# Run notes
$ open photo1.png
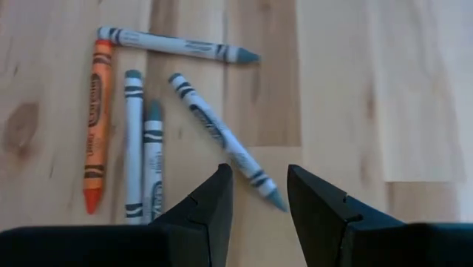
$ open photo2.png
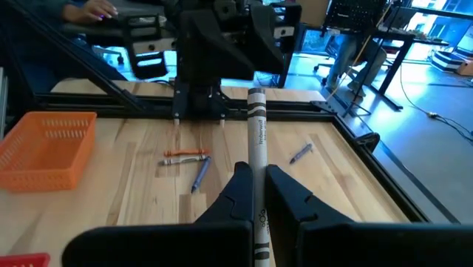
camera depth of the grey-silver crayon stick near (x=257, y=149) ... 104 mm.
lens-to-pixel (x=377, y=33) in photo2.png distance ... 2174 mm.
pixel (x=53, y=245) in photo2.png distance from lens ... 312 mm.
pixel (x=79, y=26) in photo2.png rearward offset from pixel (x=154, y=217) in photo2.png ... 438 mm.
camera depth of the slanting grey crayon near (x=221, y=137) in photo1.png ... 130 mm.
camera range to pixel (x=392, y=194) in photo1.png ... 127 mm.
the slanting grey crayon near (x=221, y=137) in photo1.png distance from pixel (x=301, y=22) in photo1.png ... 84 mm.
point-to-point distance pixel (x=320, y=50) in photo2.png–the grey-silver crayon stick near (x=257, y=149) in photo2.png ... 3738 mm.
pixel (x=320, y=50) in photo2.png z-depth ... 3456 mm.
